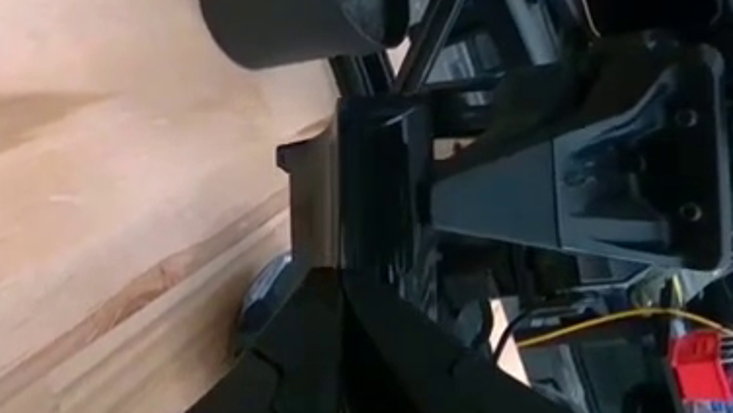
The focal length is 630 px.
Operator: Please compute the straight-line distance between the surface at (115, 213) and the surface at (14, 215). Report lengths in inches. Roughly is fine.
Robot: 2
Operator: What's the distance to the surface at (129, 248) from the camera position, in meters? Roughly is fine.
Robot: 0.30
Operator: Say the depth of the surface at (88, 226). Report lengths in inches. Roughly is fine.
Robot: 11
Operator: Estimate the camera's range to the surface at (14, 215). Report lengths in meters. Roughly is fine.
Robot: 0.25
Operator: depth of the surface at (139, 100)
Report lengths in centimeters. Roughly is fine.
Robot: 33
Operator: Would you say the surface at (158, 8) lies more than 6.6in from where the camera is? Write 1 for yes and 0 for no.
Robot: 1
